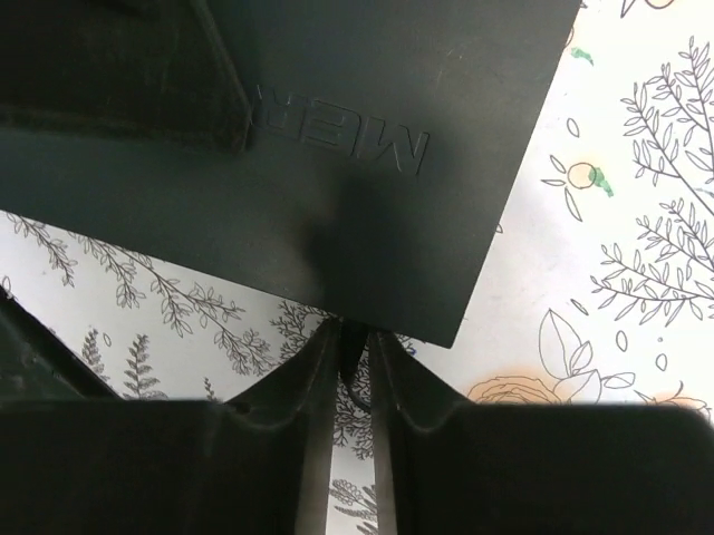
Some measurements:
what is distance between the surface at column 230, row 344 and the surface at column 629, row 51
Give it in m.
0.157
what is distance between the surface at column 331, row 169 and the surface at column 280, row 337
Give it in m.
0.069
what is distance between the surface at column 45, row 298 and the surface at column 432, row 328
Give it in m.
0.145
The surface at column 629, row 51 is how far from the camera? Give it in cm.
12.3
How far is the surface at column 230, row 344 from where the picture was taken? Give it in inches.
6.3
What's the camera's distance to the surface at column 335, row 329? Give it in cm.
13.1
